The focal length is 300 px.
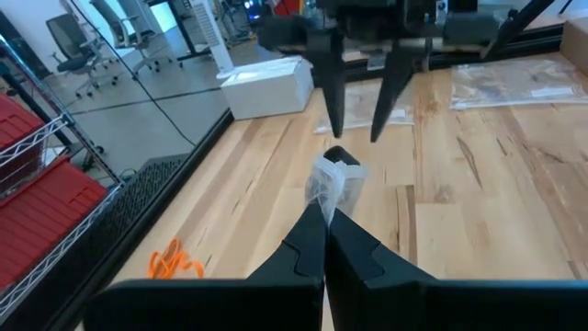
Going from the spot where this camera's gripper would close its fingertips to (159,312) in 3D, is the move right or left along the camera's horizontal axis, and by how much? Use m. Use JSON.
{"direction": "left", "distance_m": 0.026}

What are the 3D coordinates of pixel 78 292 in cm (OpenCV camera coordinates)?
(-25.8, 14.8, 34.9)

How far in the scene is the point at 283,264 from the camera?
2.49 inches

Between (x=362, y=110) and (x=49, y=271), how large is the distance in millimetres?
751

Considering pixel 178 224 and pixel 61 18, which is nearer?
pixel 178 224

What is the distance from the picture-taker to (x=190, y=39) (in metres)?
4.047

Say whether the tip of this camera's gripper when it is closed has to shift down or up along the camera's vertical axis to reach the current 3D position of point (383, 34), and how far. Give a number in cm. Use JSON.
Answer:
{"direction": "up", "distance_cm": 12.3}

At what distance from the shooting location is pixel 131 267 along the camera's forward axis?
38.1 cm

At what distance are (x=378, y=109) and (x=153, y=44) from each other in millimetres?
5159

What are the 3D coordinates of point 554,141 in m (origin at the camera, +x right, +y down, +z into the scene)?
(0.306, -0.032, 0.349)

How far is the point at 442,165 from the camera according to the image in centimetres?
36.9

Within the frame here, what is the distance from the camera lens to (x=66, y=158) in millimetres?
1131

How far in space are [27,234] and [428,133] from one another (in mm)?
1240

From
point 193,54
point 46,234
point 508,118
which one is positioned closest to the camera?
point 508,118

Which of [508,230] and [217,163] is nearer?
[508,230]

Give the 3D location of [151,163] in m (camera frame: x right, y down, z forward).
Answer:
(-0.453, -0.016, 0.926)

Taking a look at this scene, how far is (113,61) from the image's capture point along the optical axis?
4543 millimetres

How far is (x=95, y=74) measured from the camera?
14.823ft

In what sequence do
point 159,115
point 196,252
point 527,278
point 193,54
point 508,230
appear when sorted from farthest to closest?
point 193,54 > point 159,115 > point 196,252 > point 508,230 > point 527,278

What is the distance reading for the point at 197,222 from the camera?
1.364 feet

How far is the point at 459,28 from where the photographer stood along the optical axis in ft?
0.654

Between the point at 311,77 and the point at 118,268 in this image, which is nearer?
the point at 118,268

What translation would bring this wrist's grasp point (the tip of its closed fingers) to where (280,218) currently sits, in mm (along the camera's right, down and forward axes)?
(-30, 44, 267)

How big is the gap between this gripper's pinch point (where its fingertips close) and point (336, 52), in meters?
0.183

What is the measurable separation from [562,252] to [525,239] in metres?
0.026

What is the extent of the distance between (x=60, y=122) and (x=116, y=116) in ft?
8.623

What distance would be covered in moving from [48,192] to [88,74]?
172.97 inches
